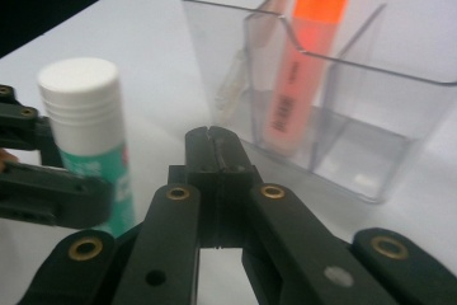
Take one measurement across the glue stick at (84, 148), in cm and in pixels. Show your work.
Real size: about 2.5 cm
Endpoints: (59, 152), (126, 143)
Apparent size = sqrt((126 - 59)^2 + (152 - 143)^2) = 68 px
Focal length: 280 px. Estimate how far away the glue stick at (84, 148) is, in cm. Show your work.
Depth = focal length * real size / apparent size = 280 * 2.5 / 68 = 10.3 cm
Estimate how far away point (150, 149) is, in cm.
22.2
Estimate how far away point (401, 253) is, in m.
0.06
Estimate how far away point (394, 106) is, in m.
0.11
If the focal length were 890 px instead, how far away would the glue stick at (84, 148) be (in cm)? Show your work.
Depth = focal length * real size / apparent size = 890 * 2.5 / 68 = 32.7 cm
